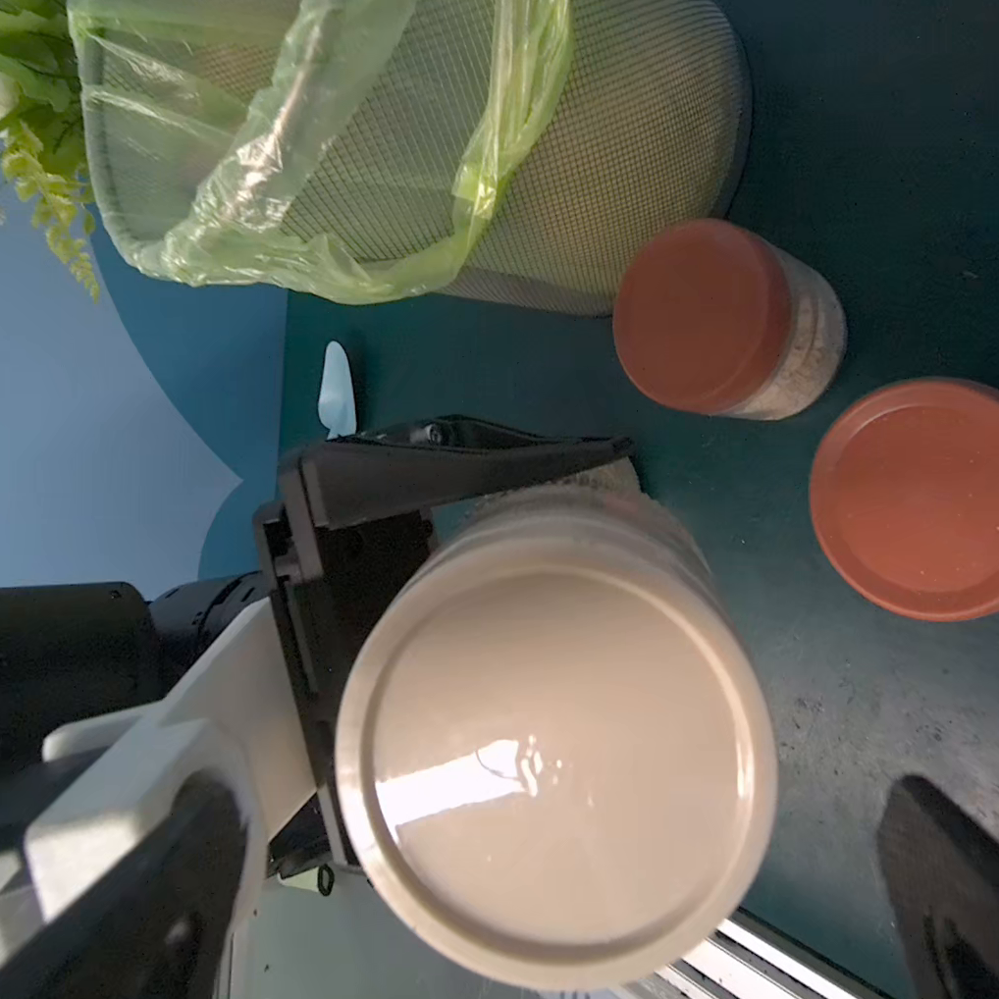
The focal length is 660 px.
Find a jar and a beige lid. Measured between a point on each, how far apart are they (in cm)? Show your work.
Jar: at (730, 319), depth ~ 28.8 cm
Beige lid: at (553, 740), depth ~ 11.3 cm
Gap across the image ~ 12.7 cm
Depth gap = 28.8 - 11.3 = 17.5 cm
Straight-line distance = sqrt(gap across the image**2 + depth gap**2) = sqrt(12.7**2 + 17.5**2) = 21.6 cm
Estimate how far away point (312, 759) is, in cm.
17.5
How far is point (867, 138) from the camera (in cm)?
35.6
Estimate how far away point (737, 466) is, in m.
0.401
